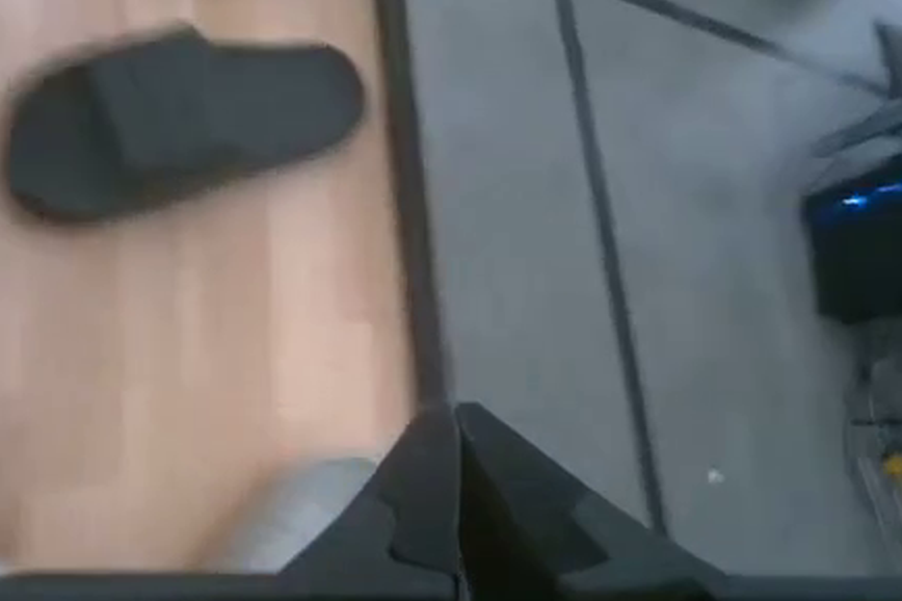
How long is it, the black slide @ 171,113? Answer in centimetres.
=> 23.7 cm
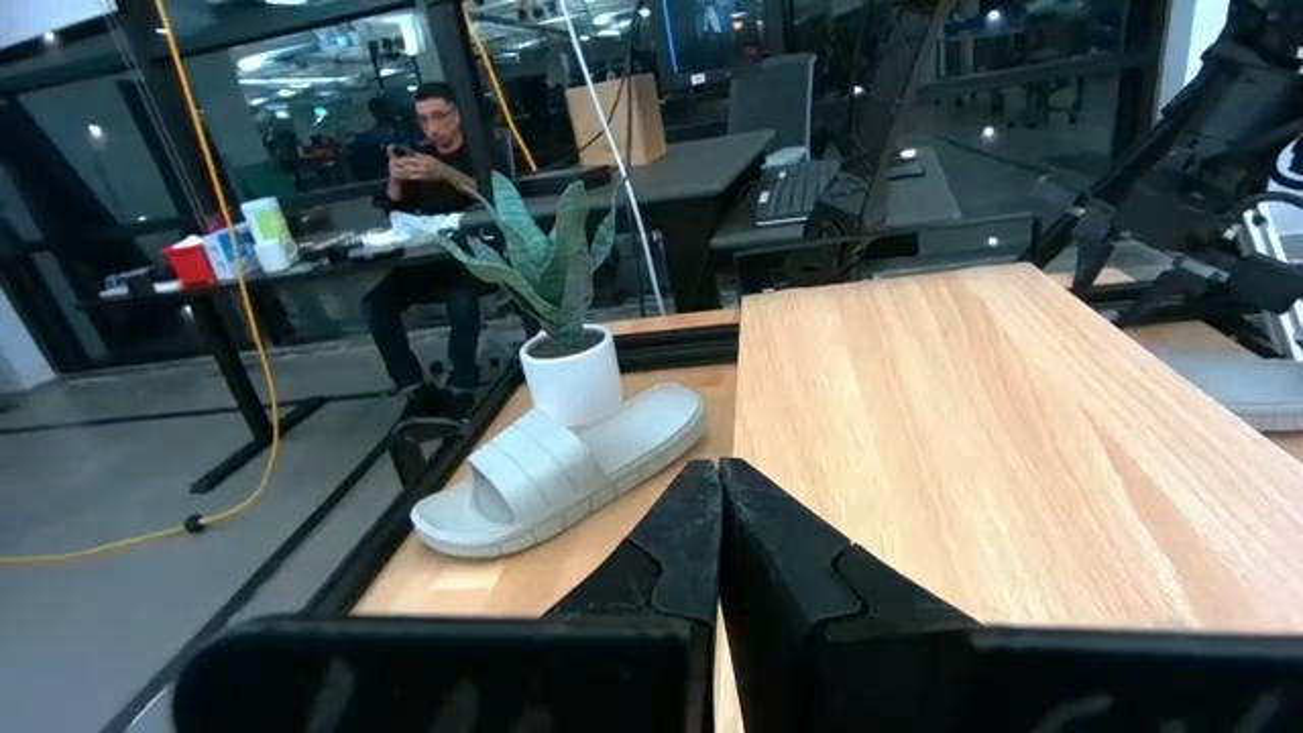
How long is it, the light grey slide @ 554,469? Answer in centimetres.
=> 25.5 cm
